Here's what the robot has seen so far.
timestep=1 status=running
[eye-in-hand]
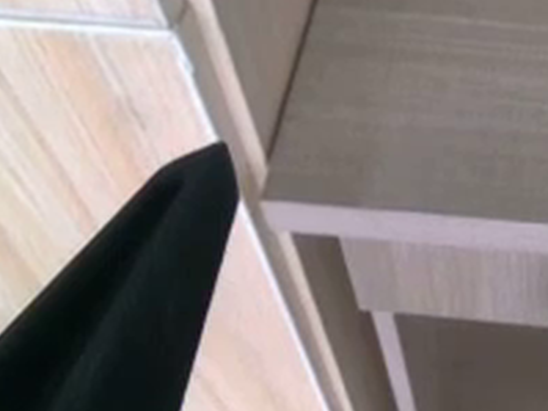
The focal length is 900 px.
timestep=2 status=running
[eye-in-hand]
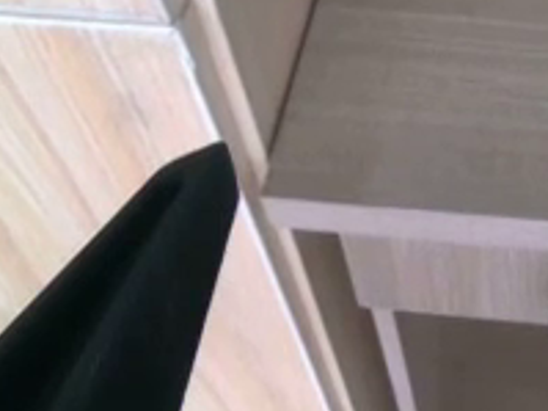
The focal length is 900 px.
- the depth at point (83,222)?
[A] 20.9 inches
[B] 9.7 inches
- [A] 20.9 inches
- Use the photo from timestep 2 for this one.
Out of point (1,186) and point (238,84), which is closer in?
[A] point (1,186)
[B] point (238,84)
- [B] point (238,84)
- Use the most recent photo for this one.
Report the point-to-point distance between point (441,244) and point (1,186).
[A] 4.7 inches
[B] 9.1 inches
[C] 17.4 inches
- [B] 9.1 inches
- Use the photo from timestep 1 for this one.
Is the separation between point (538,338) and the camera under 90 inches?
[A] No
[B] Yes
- [B] Yes
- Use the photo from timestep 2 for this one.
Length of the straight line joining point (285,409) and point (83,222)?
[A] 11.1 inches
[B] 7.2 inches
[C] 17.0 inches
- [A] 11.1 inches
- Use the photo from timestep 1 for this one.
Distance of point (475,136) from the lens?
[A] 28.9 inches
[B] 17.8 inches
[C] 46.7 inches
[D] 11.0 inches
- [B] 17.8 inches
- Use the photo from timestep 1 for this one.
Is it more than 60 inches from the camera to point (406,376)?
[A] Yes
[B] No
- [B] No
